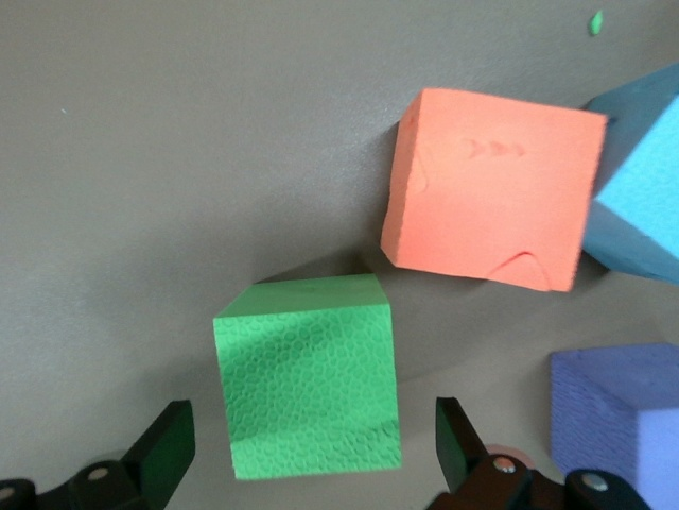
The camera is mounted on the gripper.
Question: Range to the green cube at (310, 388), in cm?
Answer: I'd say 13.9 centimeters.

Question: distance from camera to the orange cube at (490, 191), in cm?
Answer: The depth is 13.7 centimeters.

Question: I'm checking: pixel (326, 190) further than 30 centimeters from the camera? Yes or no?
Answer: no

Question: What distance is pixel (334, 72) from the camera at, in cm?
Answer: The depth is 18.5 centimeters.

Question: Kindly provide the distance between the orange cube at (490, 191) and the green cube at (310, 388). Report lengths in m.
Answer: roughly 0.090 meters

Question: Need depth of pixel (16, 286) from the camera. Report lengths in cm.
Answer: The camera is 19.5 centimeters from pixel (16, 286).

